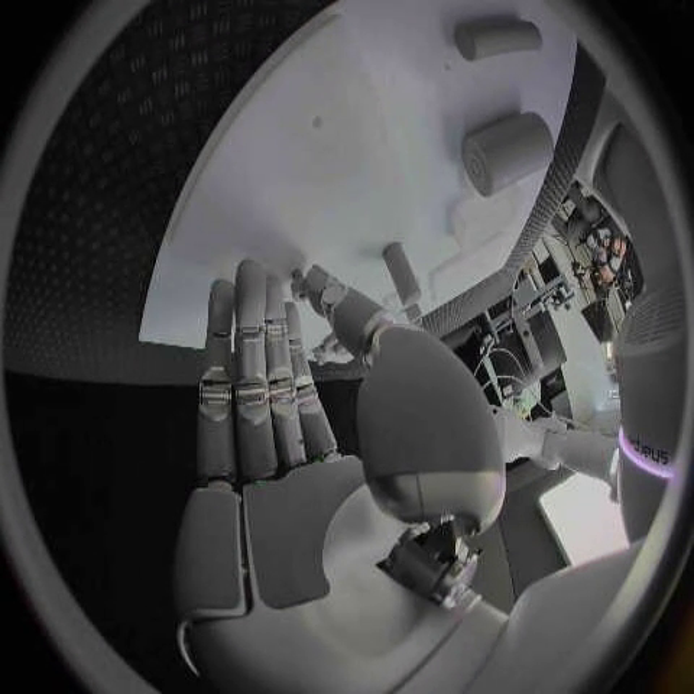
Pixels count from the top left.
In the real scene, pixel <187, 435> and the board seen at <334, 174> are separated by 31.2 centimeters, point to point.
The range from the camera to pixel <234, 198> is 7.2 centimeters.
The segment joining pixel <253, 245> and pixel <237, 219> has a length of 1.8 centimeters.
The distance from the camera to the board seen at <334, 174> comes out to 8.2 centimeters.
The Euclidean distance from pixel <360, 260> to pixel <360, 236> measures 2.5 centimeters.
